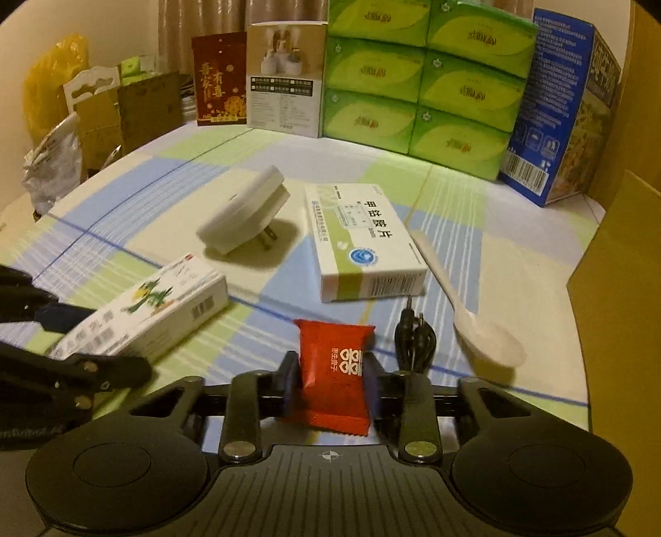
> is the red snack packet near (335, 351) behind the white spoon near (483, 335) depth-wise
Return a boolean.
false
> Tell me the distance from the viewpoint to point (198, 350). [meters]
0.170 m
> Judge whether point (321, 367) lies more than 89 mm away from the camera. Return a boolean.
true
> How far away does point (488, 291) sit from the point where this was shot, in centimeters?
22.0 cm
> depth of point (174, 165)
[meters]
0.349 m
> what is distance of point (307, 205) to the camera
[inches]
9.4 in
